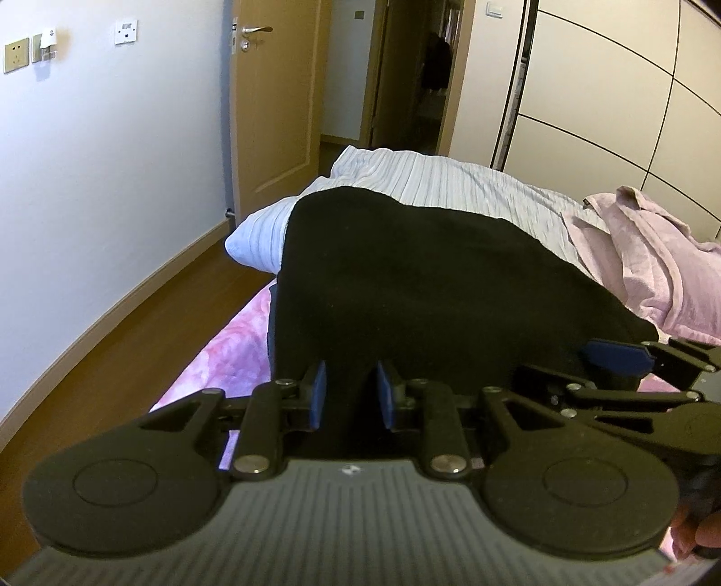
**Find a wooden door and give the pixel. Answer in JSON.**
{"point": [270, 104]}

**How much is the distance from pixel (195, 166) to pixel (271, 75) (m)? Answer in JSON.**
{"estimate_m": 0.56}

